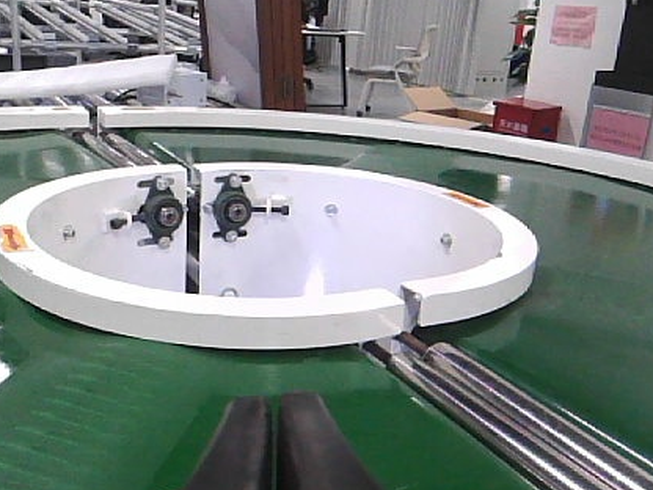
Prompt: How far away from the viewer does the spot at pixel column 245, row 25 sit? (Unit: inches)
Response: 84.7 in

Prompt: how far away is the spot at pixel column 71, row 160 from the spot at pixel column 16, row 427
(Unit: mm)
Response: 836 mm

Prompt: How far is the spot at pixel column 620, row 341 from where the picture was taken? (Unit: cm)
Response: 77.8 cm

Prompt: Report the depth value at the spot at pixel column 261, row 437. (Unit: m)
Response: 0.104 m

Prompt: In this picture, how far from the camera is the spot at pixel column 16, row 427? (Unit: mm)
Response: 529 mm

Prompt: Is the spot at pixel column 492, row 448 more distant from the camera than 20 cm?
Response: yes

